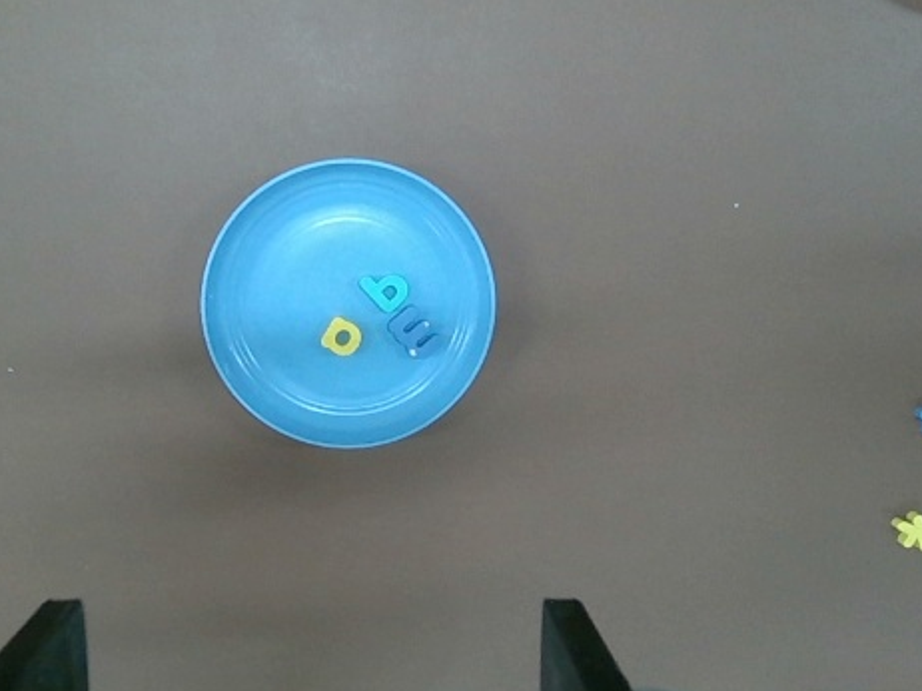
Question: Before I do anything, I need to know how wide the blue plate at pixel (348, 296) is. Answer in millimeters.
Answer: 197 mm.

